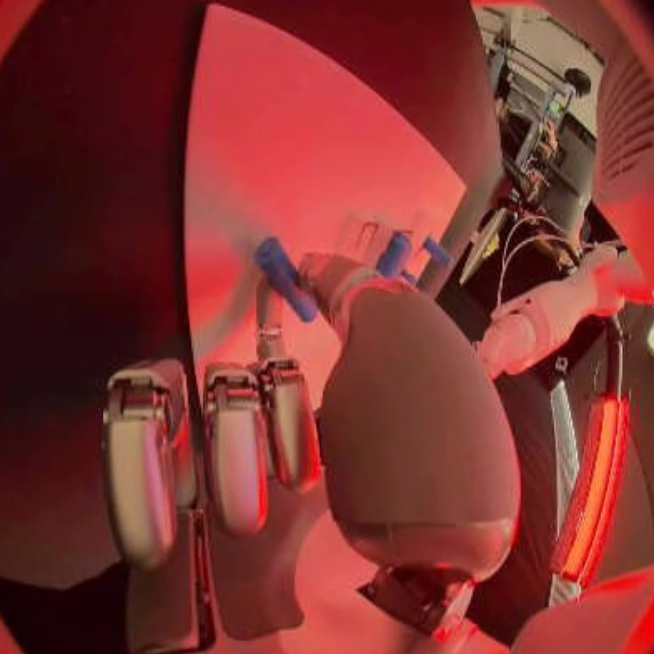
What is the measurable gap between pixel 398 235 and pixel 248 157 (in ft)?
0.43

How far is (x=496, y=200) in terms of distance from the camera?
1.840 feet

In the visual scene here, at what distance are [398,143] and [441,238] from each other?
263 millimetres

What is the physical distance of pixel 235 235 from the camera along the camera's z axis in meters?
0.10

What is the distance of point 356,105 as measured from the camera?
0.10m

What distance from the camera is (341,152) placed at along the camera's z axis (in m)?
0.11

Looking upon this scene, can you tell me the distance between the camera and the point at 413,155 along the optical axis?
0.522 feet

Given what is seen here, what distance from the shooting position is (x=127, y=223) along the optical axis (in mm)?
60

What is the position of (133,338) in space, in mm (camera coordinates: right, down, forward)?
(-97, 4, 87)

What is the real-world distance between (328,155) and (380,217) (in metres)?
0.08

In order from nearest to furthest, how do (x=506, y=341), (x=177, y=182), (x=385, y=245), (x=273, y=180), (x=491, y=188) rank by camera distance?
(x=177, y=182) < (x=273, y=180) < (x=385, y=245) < (x=506, y=341) < (x=491, y=188)

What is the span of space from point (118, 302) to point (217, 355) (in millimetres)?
71

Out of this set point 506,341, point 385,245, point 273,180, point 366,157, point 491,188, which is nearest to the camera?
point 273,180

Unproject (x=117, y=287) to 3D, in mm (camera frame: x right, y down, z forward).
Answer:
(-89, -15, 69)

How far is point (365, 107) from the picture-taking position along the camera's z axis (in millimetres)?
103

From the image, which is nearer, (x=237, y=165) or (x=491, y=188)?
(x=237, y=165)

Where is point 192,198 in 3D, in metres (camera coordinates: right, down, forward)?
(-0.053, -0.042, 0.074)

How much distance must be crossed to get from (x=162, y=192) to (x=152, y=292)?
38 mm

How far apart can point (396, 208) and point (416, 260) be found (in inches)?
5.42

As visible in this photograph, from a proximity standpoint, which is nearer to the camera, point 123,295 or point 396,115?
point 123,295

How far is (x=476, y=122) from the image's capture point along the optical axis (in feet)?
0.67

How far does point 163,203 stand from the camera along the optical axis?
68 millimetres

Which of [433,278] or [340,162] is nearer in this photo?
[340,162]
